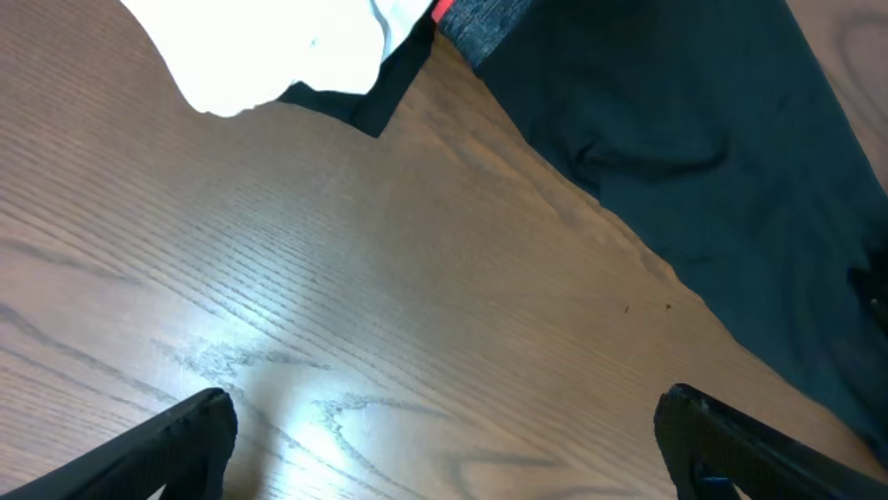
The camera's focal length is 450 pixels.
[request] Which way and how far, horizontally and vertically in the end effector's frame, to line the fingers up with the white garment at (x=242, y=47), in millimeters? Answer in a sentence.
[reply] You'd move 115 mm left and 64 mm up.
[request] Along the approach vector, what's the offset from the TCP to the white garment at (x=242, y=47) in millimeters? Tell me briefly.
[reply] Looks like 202 mm.
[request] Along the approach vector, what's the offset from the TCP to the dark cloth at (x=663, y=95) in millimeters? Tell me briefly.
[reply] Approximately 285 mm.
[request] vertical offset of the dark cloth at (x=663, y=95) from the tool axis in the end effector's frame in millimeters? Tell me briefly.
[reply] A correction of 29 mm up.
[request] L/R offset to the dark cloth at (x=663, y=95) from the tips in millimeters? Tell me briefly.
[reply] Should be 162 mm right.
